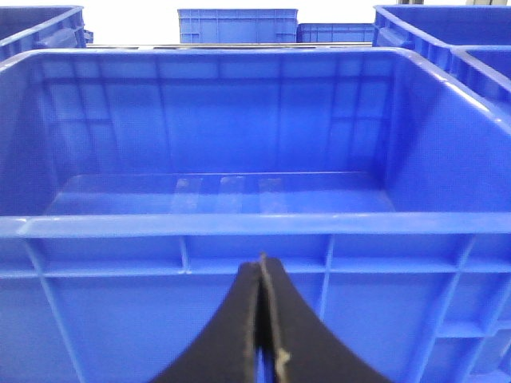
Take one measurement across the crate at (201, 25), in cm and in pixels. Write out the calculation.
True span ≈ 34.2 cm
Opposite edges: (180, 25), (296, 25)
Apparent span = 296 − 180 = 116 px
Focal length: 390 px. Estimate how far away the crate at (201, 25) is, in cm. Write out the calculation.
Distance from the camera = focal length × true span / apparent span = 390 × 34.2 / 116 = 115.0 cm
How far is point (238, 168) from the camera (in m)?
0.483
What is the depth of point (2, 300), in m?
0.192
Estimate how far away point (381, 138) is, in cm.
45.6
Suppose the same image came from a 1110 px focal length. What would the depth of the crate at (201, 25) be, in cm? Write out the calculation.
Distance from the camera = focal length × true span / apparent span = 1110 × 34.2 / 116 = 327.3 cm
